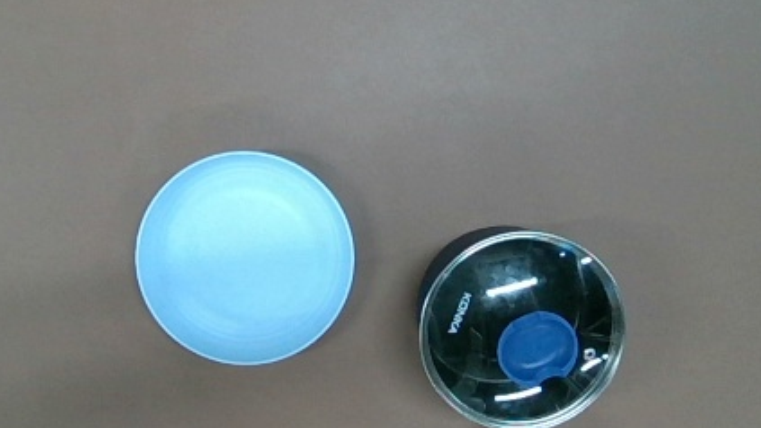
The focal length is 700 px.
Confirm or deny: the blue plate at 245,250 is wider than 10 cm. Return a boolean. true
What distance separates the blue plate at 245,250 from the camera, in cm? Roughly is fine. approx. 66 cm
